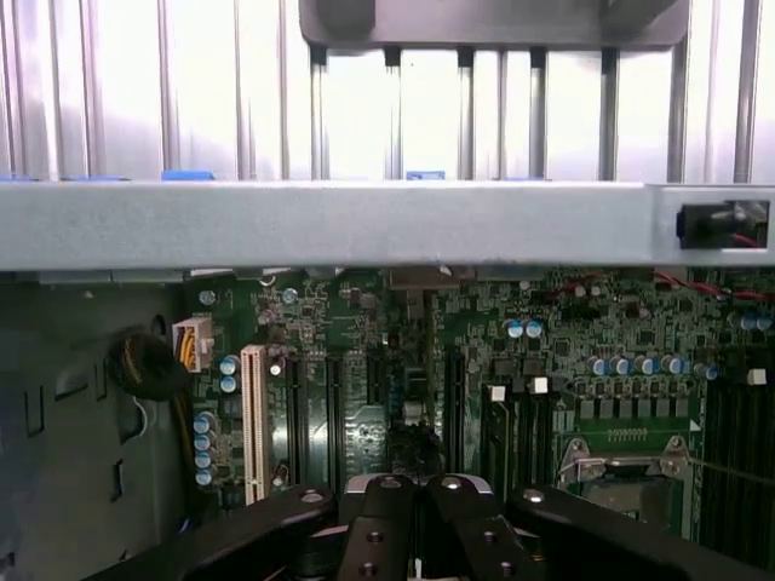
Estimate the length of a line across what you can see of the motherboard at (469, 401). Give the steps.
Actual size ≈ 27.8 cm
Edge pixels: (194, 396), (717, 407)
Size in the image = √((717 − 194)² + (407 − 396)²) = 523 px
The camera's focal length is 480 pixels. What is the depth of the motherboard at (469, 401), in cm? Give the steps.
Depth = focal length × actual size ÷ size in the image = 480 × 27.8 ÷ 523 = 25.5 cm
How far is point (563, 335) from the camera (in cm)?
25.0
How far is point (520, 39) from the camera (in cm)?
25.2
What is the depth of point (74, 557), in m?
0.160
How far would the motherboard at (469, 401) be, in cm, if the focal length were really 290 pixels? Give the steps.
Depth = focal length × actual size ÷ size in the image = 290 × 27.8 ÷ 523 = 15.4 cm
